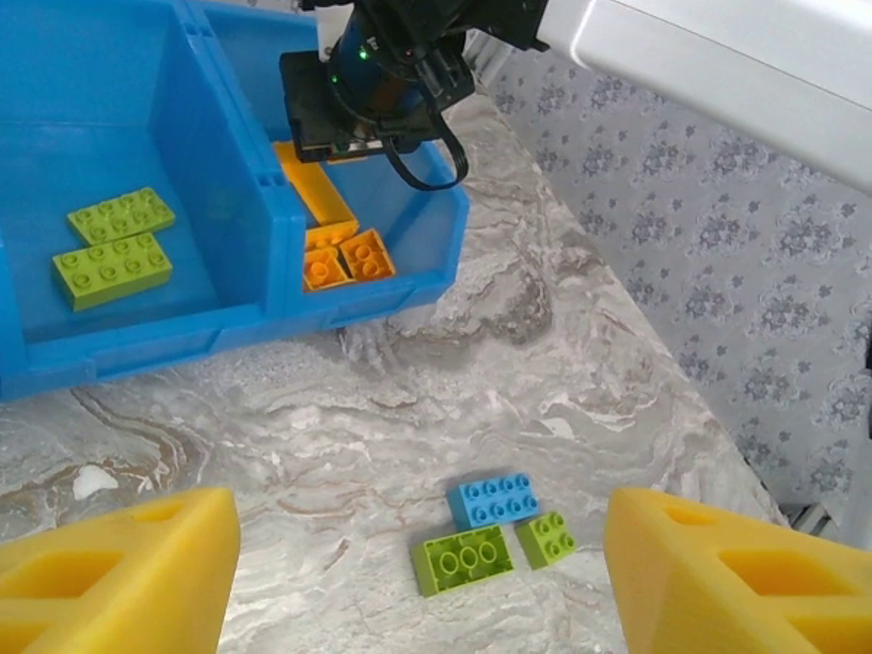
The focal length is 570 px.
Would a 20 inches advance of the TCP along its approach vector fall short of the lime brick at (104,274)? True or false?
False.
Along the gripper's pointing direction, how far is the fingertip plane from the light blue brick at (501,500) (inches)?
9.6 inches.
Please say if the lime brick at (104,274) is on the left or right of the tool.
Left.
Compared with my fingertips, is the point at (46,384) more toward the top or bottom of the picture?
Top.
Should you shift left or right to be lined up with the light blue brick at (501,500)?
Right.
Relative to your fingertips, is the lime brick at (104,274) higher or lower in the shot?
Higher.
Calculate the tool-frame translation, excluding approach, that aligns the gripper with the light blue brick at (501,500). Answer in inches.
2.3 inches to the right / 9.2 inches down.
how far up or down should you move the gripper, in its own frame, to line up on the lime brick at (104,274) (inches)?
2.5 inches down.
